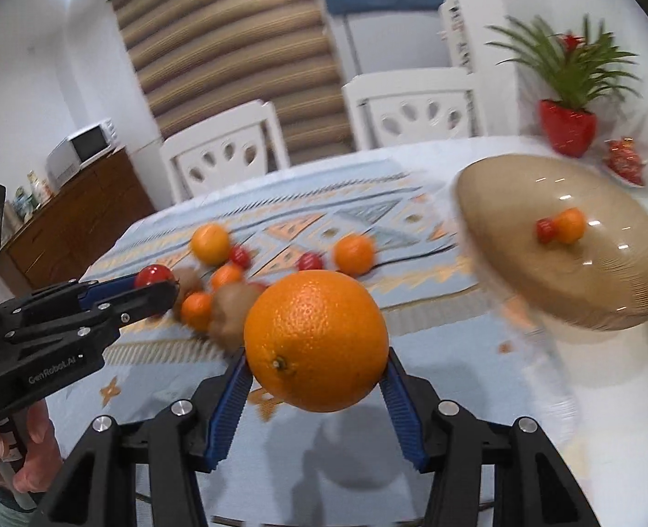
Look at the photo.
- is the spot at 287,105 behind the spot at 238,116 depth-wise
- yes
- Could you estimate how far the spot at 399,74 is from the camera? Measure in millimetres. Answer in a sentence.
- The spot at 399,74 sits about 573 mm away.
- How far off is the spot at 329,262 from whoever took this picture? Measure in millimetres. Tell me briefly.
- Approximately 303 mm.
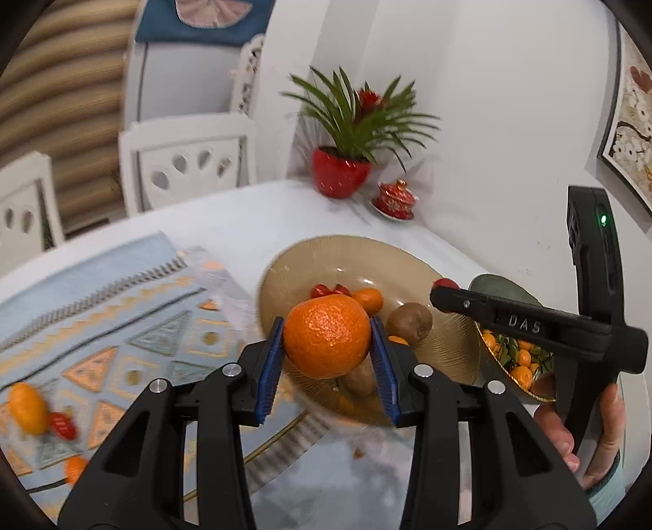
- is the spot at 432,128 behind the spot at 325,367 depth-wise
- yes
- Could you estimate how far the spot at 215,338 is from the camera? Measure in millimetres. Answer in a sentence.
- The spot at 215,338 sits about 246 mm away.
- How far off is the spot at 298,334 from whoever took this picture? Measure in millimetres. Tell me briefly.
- Approximately 98 mm.
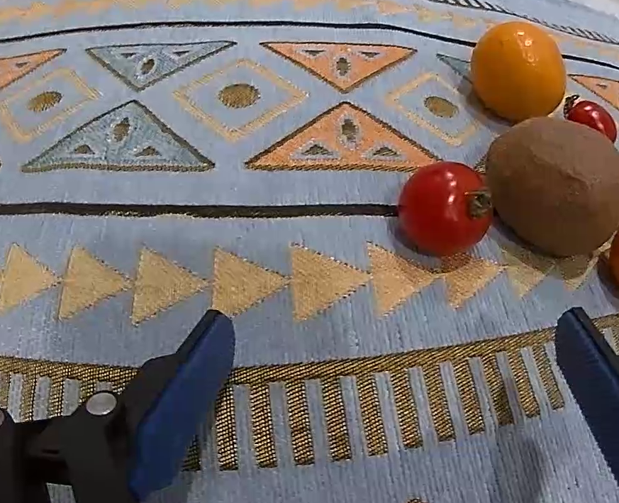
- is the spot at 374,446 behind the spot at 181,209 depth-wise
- no
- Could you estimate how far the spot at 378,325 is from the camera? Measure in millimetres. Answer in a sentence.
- The spot at 378,325 sits about 140 mm away.
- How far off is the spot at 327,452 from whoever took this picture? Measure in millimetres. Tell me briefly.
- Approximately 116 mm.
